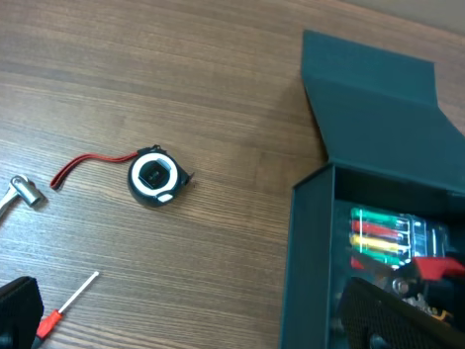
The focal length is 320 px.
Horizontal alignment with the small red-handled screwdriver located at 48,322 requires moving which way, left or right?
left

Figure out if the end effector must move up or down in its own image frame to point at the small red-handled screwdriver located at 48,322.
down

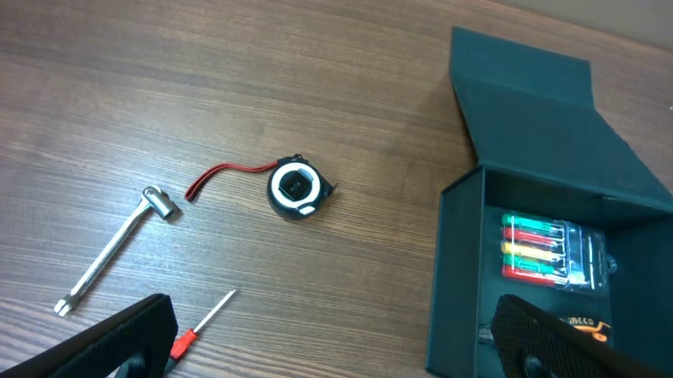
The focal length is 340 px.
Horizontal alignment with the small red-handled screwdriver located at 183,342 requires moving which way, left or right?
left

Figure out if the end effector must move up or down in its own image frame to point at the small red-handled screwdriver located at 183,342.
down

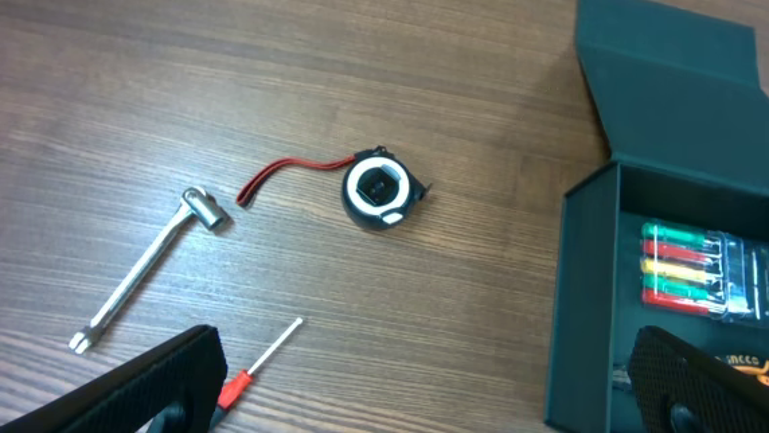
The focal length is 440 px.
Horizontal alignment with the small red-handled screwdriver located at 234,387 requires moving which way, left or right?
left

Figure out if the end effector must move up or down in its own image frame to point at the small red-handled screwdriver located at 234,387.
down

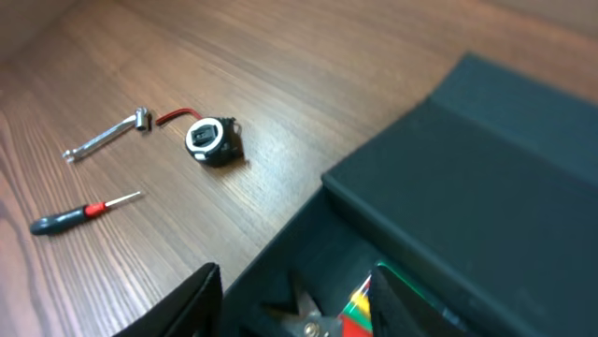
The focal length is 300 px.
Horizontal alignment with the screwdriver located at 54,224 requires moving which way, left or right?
left

